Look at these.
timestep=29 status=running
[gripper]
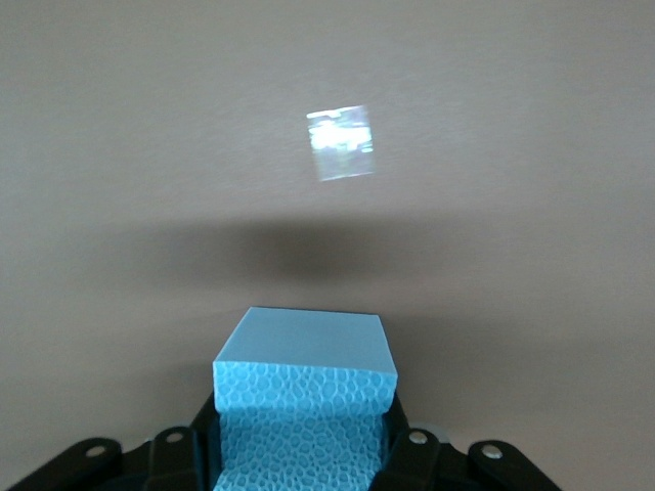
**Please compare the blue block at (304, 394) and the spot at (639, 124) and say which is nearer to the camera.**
The blue block at (304, 394) is nearer.

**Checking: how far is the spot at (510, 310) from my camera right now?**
Roughly 183 mm from the viewpoint.

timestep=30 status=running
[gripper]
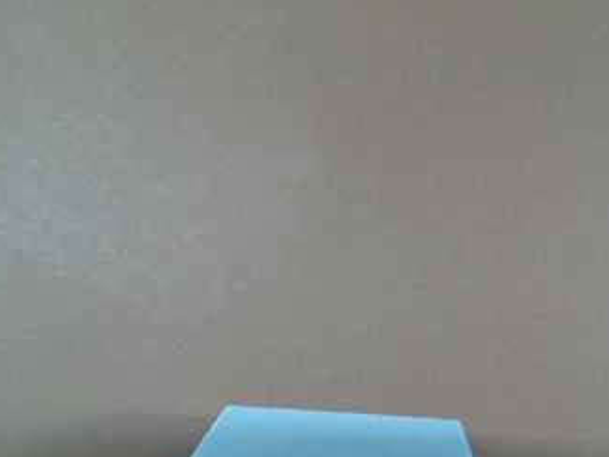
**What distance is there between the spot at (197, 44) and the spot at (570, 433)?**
About 173 mm apart.

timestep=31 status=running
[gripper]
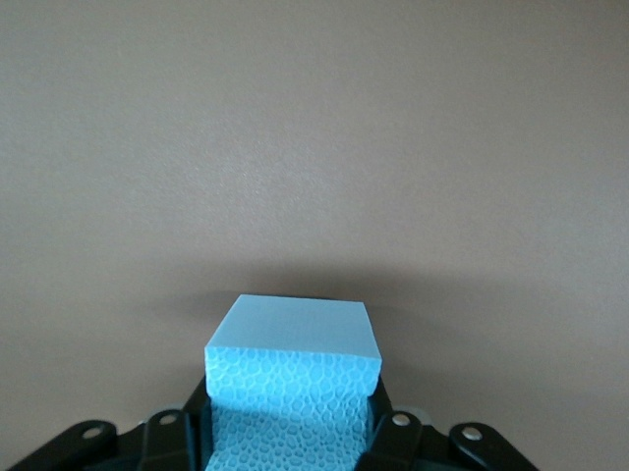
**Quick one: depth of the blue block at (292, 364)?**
The blue block at (292, 364) sits about 121 mm away.

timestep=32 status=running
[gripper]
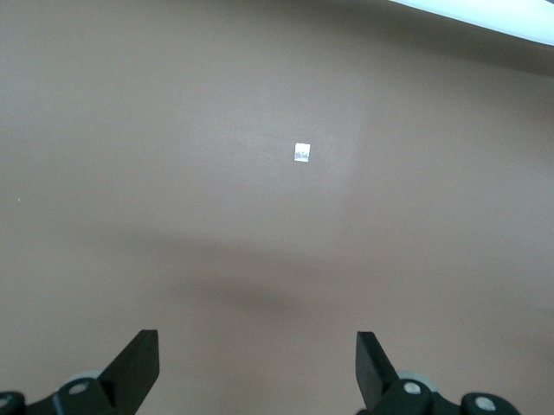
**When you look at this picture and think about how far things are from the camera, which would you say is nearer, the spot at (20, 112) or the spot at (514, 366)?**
The spot at (20, 112) is nearer.

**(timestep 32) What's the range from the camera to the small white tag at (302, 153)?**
The small white tag at (302, 153) sits about 568 mm away.

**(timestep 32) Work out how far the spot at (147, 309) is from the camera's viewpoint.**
Estimated at 576 mm.

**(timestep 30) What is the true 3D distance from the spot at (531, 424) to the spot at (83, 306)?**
Approximately 145 mm.

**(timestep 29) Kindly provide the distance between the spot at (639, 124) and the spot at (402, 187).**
Best guess: 107 mm.

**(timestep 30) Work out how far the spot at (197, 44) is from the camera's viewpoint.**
Its depth is about 233 mm.

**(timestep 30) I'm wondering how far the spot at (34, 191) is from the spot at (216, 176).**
That's roughly 52 mm.

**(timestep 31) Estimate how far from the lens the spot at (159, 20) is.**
I'd estimate 189 mm.

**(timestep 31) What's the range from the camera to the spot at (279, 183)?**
194 mm or so.

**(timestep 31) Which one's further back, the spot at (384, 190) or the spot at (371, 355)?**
The spot at (384, 190) is deeper.

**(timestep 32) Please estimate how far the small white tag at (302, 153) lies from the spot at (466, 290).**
Approximately 392 mm.

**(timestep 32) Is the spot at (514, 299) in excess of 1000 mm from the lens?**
No

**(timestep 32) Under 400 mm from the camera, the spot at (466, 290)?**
No

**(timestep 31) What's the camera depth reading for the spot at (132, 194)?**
191 mm from the camera.

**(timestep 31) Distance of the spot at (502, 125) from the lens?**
The depth is 197 mm.

